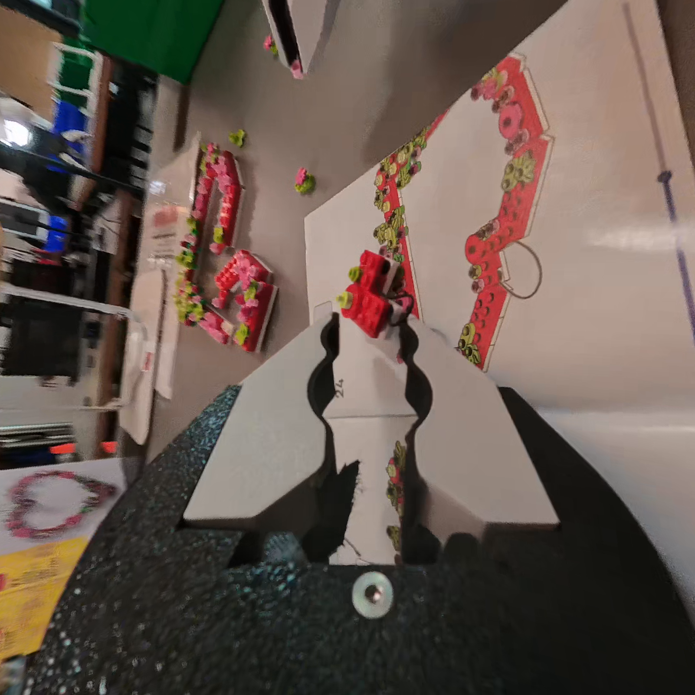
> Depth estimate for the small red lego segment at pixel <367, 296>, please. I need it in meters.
about 0.150 m
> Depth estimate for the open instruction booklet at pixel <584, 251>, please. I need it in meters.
about 0.101 m
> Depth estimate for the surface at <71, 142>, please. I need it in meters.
about 1.512 m
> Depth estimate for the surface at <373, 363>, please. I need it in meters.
about 0.165 m
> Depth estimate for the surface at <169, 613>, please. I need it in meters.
about 0.049 m
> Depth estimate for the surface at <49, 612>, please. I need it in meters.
about 0.348 m
